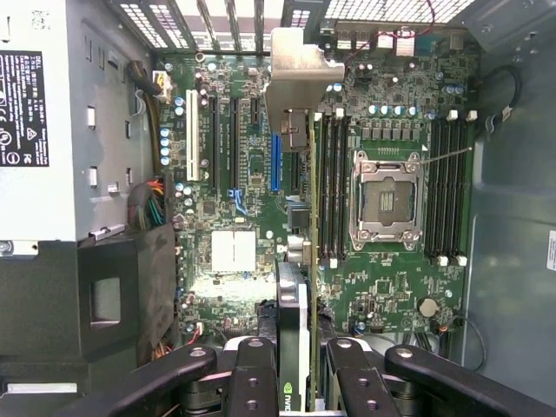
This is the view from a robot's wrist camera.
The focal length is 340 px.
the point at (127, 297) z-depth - 22.9 centimeters
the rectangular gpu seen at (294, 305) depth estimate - 12.9 centimeters
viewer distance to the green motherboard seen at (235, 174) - 34.4 centimeters
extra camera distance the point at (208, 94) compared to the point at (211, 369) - 24.1 centimeters
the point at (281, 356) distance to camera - 12.7 centimeters
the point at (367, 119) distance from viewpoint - 34.5 centimeters
